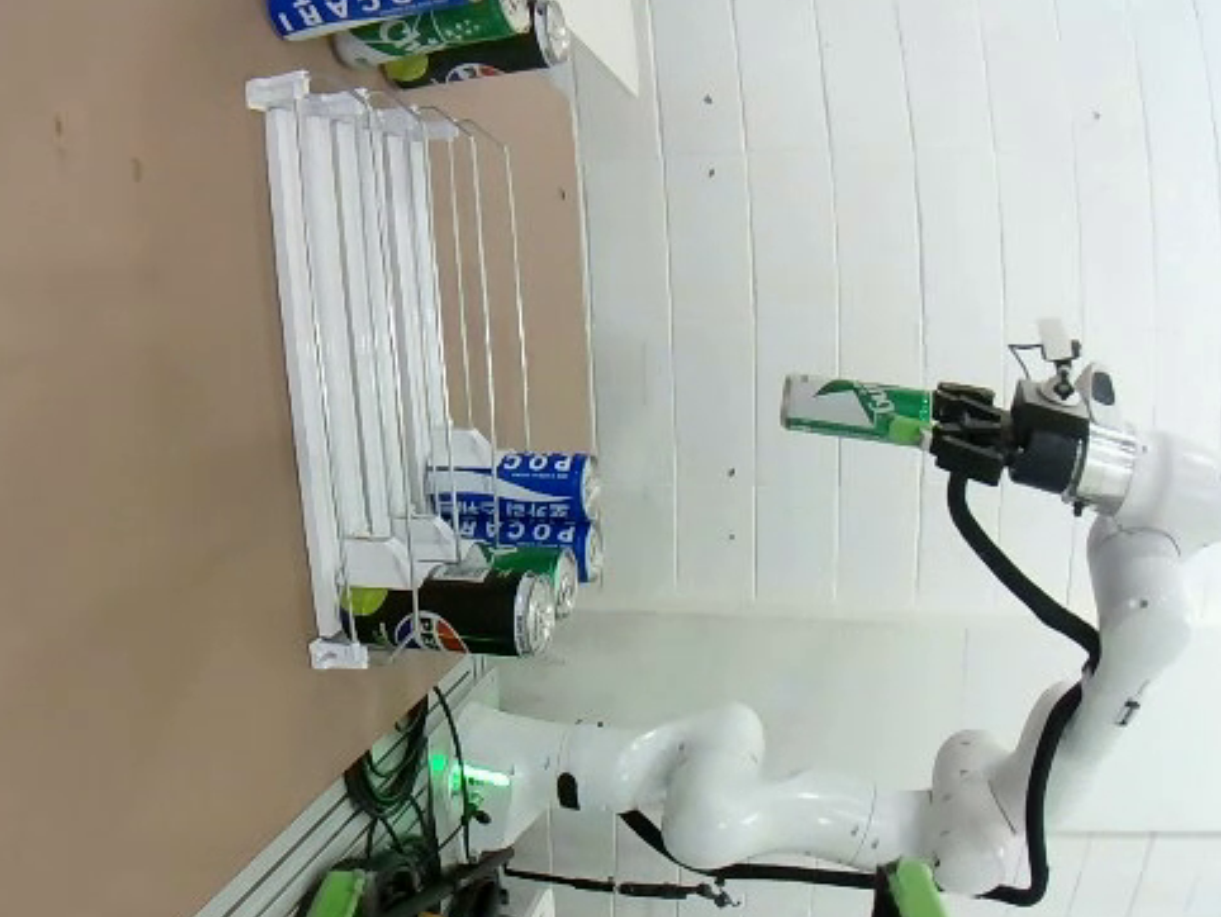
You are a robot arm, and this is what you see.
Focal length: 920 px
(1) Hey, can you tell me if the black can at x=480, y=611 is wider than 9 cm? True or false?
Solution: False
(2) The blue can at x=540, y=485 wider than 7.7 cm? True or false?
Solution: False
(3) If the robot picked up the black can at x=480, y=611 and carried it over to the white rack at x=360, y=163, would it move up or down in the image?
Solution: Up
